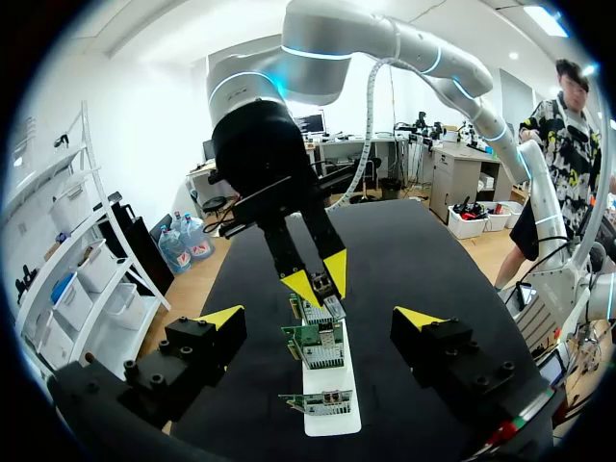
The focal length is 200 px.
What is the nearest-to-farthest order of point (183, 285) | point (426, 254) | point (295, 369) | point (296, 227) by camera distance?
point (295, 369)
point (426, 254)
point (296, 227)
point (183, 285)

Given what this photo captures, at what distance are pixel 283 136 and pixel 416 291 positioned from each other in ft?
1.30

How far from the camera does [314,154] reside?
7.910ft

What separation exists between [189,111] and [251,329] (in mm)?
3265

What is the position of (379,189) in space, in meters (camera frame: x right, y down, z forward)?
(0.871, -0.648, 2.693)

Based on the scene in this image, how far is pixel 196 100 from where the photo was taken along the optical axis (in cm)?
226.6

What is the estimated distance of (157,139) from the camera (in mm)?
1666

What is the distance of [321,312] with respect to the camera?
29.0cm

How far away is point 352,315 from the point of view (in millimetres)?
366

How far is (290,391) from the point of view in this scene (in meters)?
0.25

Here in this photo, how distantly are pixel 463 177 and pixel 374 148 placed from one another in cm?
131.1

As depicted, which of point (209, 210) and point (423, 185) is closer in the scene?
point (209, 210)

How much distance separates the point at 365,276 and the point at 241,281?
0.30m

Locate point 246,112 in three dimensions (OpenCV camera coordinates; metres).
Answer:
(-0.049, -0.085, 0.115)

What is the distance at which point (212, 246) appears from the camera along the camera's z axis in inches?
76.15

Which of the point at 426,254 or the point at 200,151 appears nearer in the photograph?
the point at 426,254

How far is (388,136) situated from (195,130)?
285.0 cm

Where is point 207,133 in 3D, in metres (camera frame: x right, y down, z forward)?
(-1.771, -1.645, 2.614)

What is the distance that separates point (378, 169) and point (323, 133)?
0.95 metres

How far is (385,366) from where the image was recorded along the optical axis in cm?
26.7

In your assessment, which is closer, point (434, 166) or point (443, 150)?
point (443, 150)

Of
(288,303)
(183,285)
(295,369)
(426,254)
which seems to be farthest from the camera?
(183,285)

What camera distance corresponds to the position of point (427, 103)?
7.432 ft
